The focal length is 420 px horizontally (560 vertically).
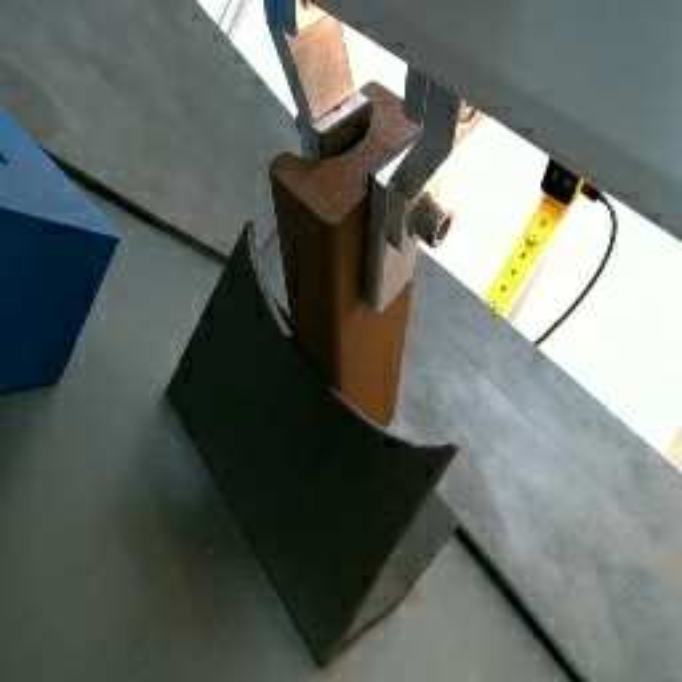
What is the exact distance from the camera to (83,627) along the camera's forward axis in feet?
0.336

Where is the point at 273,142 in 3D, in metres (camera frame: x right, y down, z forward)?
(-0.079, -0.200, 0.551)

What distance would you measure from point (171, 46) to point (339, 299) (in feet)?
1.279

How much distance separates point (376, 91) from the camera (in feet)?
0.453

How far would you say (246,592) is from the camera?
0.483 ft

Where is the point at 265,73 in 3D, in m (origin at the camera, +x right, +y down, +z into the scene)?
(-0.147, -0.439, 0.896)

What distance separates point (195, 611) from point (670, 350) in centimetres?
55.6

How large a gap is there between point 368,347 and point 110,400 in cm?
10.7

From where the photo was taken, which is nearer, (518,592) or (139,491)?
(139,491)

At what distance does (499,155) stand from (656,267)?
22.5cm

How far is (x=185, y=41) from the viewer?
431 millimetres

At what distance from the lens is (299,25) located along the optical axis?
0.357ft

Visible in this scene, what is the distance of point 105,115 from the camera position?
0.349m

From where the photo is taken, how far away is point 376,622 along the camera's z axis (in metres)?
0.183

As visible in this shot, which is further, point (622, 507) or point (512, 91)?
point (622, 507)

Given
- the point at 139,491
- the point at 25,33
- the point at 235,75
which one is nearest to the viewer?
the point at 139,491

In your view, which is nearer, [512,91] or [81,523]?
[512,91]

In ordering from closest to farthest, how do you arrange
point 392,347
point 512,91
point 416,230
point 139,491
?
point 512,91 → point 416,230 → point 139,491 → point 392,347

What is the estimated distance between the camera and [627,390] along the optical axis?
19.26 inches

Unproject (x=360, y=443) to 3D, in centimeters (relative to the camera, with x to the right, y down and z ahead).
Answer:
(1.0, 2.7, 14.9)

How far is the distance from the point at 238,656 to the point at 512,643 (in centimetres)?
21.7

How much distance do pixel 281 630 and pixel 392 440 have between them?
0.209 feet

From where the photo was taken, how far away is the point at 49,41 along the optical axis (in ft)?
1.032
